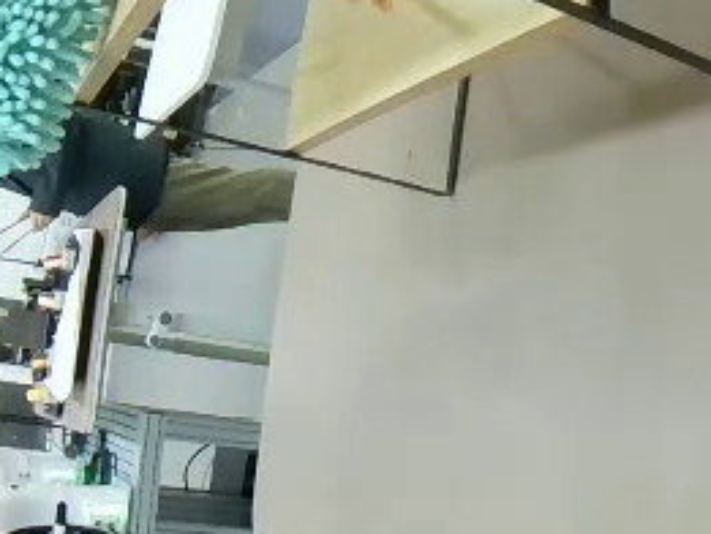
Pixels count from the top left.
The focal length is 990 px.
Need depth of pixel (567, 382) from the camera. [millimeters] 671 millimeters
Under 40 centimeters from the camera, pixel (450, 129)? nope
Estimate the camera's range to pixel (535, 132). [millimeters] 767 millimeters
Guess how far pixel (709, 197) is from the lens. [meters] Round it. 0.57 meters
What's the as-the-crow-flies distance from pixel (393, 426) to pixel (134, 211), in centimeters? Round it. 161 centimeters
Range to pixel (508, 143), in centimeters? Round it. 80 centimeters
